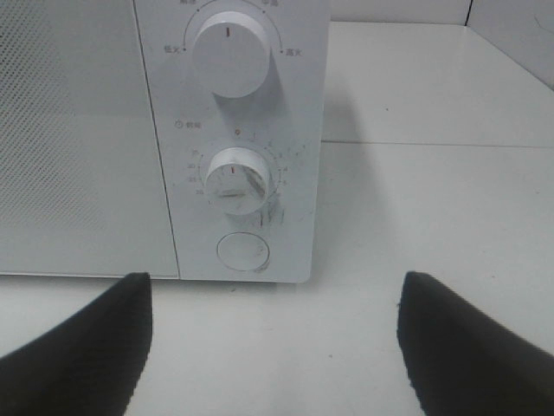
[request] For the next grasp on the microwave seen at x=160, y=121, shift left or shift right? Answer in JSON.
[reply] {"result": "left"}
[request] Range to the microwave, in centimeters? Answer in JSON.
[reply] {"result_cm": 24.2}
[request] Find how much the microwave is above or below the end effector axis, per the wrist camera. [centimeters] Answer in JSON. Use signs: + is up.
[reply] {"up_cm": 2.2}
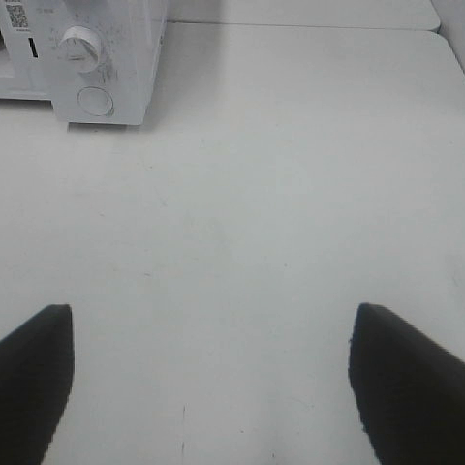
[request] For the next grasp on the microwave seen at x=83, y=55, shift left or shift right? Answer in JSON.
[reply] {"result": "left"}
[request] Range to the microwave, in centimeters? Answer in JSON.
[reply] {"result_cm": 43.8}
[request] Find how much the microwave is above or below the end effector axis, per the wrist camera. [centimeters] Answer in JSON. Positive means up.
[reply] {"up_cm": 5.0}
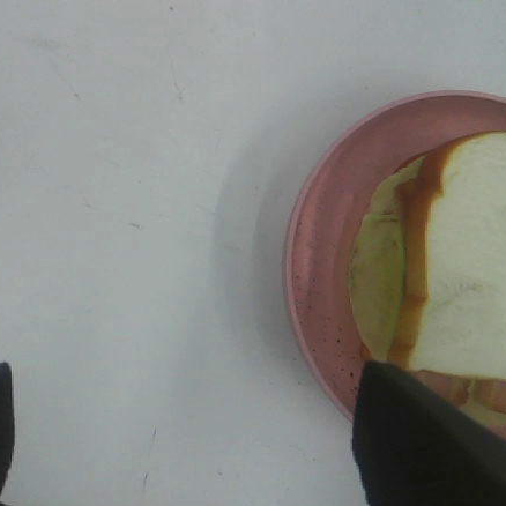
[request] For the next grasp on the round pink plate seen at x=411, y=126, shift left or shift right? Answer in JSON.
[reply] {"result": "right"}
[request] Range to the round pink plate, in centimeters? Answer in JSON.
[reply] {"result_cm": 33.3}
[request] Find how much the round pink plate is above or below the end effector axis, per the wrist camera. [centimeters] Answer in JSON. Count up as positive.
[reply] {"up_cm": 2.3}
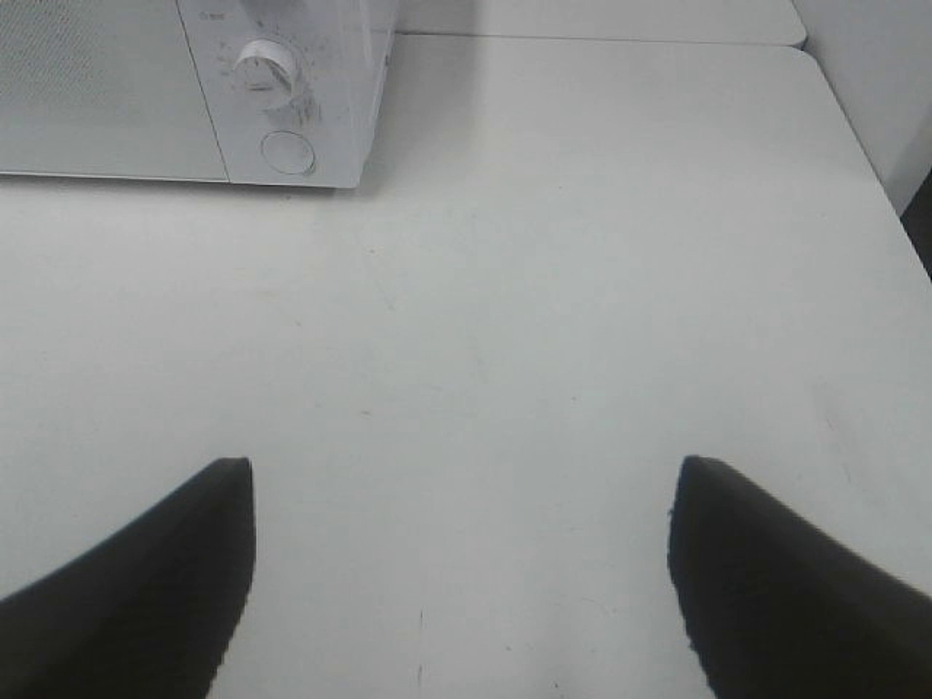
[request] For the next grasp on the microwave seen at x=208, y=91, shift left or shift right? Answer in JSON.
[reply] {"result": "left"}
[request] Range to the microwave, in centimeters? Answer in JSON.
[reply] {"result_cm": 46.4}
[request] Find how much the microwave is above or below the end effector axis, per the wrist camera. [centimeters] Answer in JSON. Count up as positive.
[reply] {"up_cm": 4.4}
